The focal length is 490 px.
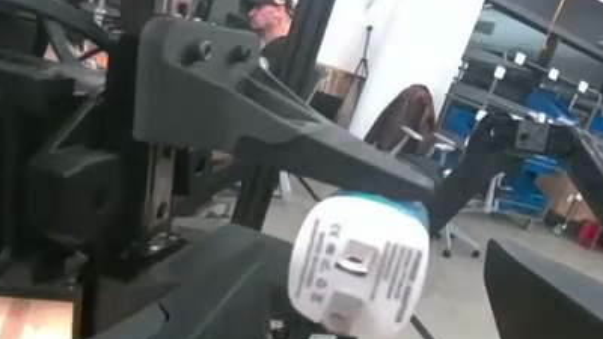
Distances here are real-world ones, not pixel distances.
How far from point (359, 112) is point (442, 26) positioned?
3.837ft

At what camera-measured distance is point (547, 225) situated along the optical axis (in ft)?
20.05

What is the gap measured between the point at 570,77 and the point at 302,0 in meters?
5.67

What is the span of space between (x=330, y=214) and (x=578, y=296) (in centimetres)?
6.2

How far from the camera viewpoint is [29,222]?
0.14m

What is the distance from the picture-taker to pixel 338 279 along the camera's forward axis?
11.7 centimetres

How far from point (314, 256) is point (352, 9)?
4952 mm

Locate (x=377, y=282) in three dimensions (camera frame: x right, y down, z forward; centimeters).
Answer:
(1.8, 2.7, 11.5)

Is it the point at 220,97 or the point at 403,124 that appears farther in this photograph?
the point at 403,124

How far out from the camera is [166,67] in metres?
0.13

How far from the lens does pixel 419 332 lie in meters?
2.91

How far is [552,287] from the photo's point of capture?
77 millimetres

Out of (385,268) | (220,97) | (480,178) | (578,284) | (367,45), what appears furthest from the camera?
(367,45)

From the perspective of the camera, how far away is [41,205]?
0.13 m

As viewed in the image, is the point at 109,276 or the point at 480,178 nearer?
the point at 109,276

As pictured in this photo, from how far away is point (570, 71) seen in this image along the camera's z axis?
5303 mm

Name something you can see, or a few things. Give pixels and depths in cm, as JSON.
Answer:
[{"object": "blue-and-white block", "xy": [356, 262], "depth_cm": 11.6}]

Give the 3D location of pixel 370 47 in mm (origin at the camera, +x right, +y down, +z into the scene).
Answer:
(692, -1215, 4845)
